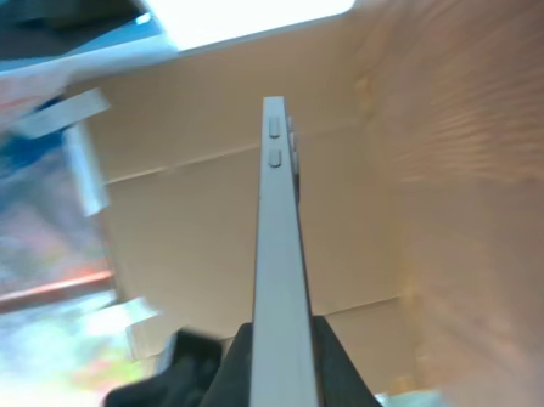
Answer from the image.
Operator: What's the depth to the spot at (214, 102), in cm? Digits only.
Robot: 79.2
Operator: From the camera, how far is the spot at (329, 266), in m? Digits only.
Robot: 0.834
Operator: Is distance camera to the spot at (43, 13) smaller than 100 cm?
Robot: yes
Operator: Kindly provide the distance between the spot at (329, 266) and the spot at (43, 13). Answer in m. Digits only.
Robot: 0.738
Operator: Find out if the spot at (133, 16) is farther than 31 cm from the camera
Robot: yes
